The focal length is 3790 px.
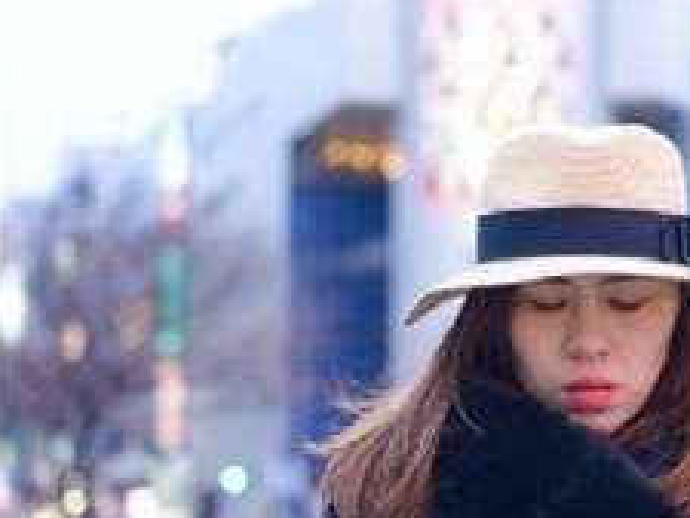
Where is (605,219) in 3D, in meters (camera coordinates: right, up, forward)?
(0.26, 0.04, 3.72)

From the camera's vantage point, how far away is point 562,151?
3767mm

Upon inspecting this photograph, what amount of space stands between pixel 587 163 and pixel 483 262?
15 centimetres

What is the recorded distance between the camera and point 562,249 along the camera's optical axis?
371 cm

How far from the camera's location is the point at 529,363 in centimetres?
373

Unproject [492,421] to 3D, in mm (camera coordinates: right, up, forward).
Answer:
(141, -156, 3633)

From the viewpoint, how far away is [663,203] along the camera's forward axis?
3.77 m

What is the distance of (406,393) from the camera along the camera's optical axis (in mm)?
3811

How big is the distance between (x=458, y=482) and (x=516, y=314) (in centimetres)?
20

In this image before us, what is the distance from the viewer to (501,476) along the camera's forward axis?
360cm

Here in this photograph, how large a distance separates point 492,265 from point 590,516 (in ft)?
1.04

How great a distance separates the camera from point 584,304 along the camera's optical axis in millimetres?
3705

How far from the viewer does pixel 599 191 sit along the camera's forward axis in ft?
12.3

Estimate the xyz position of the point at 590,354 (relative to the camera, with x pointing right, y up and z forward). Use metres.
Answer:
(0.24, -0.09, 3.68)

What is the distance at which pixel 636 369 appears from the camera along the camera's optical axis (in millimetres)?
3719
